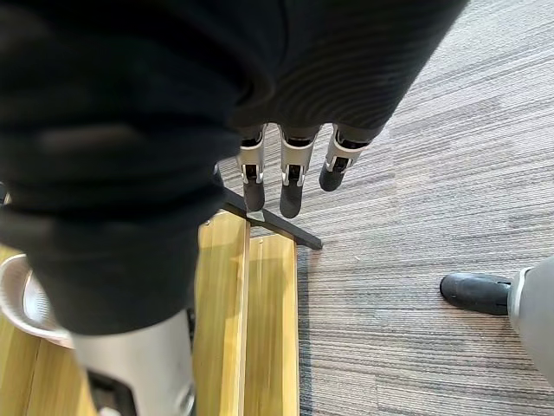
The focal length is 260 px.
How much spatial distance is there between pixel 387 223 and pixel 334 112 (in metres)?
0.57

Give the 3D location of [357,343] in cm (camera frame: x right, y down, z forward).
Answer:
(18.7, 27.0, 55.6)

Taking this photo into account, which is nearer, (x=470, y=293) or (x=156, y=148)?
(x=156, y=148)

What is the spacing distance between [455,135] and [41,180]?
0.69 metres

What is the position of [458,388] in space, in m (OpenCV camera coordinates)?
(0.330, 0.301, 0.452)

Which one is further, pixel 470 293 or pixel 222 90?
pixel 470 293

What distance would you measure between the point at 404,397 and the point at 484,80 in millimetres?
666

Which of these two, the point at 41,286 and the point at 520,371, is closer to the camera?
the point at 41,286

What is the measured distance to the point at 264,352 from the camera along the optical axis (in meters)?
0.54

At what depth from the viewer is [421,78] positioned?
0.63 metres

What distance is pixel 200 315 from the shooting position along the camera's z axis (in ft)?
1.30

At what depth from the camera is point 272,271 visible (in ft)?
1.90

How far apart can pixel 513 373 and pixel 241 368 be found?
443 mm

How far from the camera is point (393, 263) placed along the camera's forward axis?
55.8 cm

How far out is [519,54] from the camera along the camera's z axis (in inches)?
20.90

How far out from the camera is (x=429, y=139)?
22.95 inches

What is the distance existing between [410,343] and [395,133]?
1.515ft

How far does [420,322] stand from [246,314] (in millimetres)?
346

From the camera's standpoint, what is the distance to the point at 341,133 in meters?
0.10

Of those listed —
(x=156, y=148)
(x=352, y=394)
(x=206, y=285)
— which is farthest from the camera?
(x=352, y=394)

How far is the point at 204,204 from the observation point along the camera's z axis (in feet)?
0.18

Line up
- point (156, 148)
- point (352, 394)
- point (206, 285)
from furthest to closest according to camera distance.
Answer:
point (352, 394) > point (206, 285) > point (156, 148)

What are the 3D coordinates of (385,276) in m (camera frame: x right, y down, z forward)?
(0.248, 0.127, 0.559)
